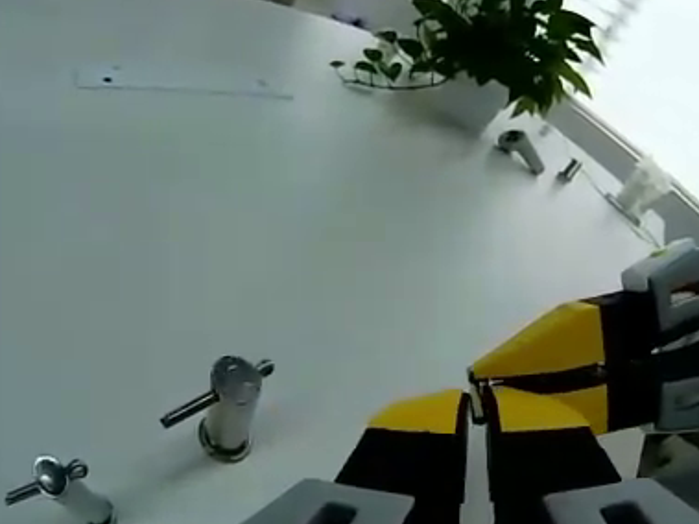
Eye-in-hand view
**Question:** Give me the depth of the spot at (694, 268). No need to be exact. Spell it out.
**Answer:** Ten centimetres

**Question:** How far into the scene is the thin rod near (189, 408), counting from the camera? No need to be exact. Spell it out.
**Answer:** Twelve centimetres

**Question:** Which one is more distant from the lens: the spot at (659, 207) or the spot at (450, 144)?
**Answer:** The spot at (659, 207)

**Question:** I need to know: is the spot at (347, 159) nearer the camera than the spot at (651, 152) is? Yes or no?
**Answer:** Yes

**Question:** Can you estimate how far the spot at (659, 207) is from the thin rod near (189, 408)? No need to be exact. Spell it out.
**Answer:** Two hundred thirty-eight centimetres

